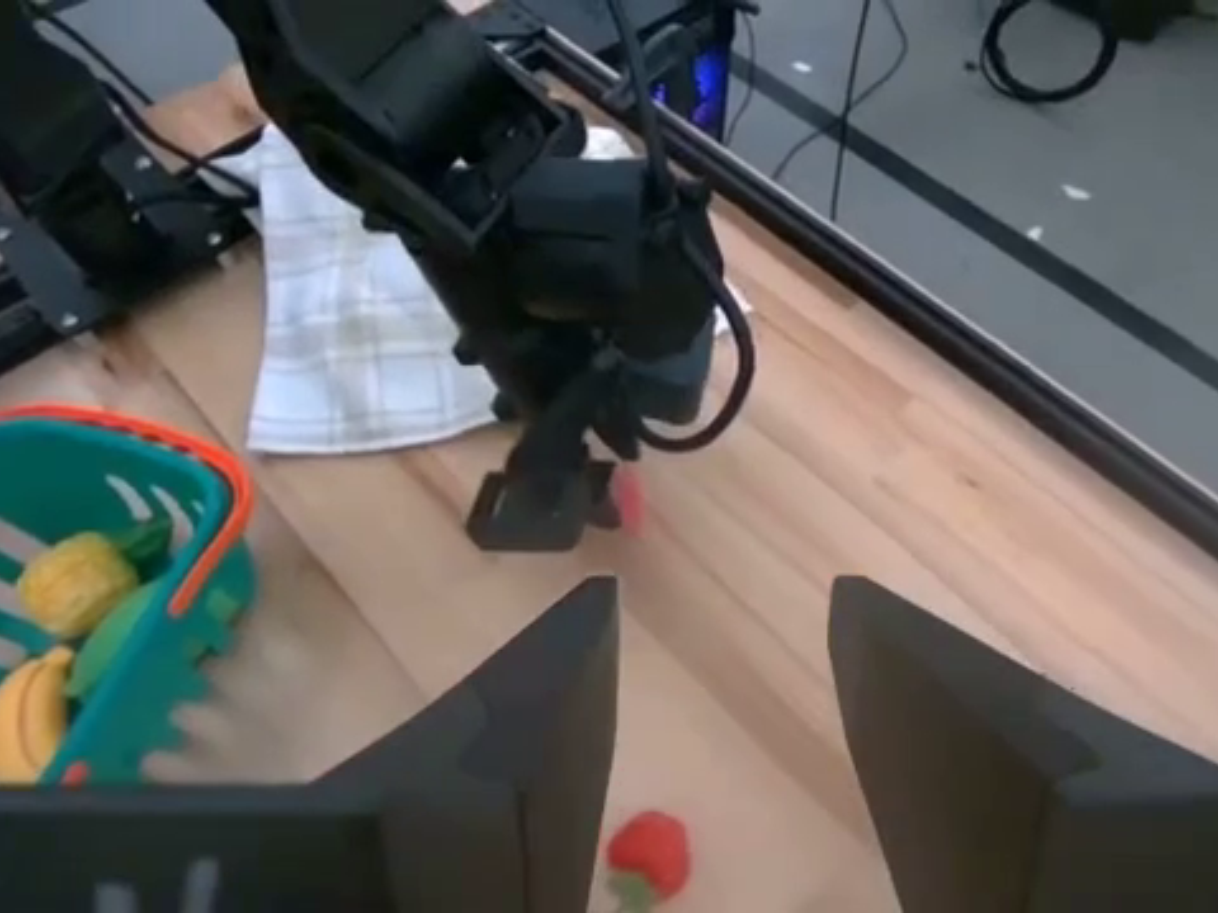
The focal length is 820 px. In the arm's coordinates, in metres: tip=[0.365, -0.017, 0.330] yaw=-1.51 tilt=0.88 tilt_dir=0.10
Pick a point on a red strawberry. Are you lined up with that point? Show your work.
Red strawberry: pixel (650, 861)
Where the gripper would land if it went straight down: (703, 844)
Error right in the image ≈ -0.025 m
Error up in the image ≈ -0.010 m
Image right, in the arm's axes = (cos(yaw), sin(yaw)) = (cos(-1.51), sin(-1.51)) = (0.061, -0.998)
Image up, in the arm's axes = (-sin(yaw), cos(yaw)) = (0.998, 0.061)
Move = error right · image right + error up · image up = -0.025 · (0.061, -0.998) + (-0.010) · (0.998, 0.061) = (-0.012, 0.024) m
Target = tip + move = (0.365, -0.017) + (-0.012, 0.024) = (0.353, 0.007) m
Distance to move = √((-0.012)² + 0.024²) = 0.027 m
Lined up (within 0.02 m)? 0.027 ≥ 0.02, so no
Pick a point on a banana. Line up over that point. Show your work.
Banana: pixel (19, 731)
Where the gripper would land if it went straight down: (703, 844)
Error right in the image ≈ -0.333 m
Error up in the image ≈ 0.042 m
Image right, in the arm's axes = (cos(yaw), sin(yaw)) = (cos(-1.51), sin(-1.51)) = (0.061, -0.998)
Image up, in the arm's axes = (-sin(yaw), cos(yaw)) = (0.998, 0.061)
Move = error right · image right + error up · image up = -0.333 · (0.061, -0.998) + 0.042 · (0.998, 0.061) = (0.022, 0.335) m
Target = tip + move = (0.365, -0.017) + (0.022, 0.335) = (0.387, 0.318) m
Distance to move = √(0.022² + 0.335²) = 0.336 m
Already lined up (within 0.02 m)? 0.336 ≥ 0.02, so no
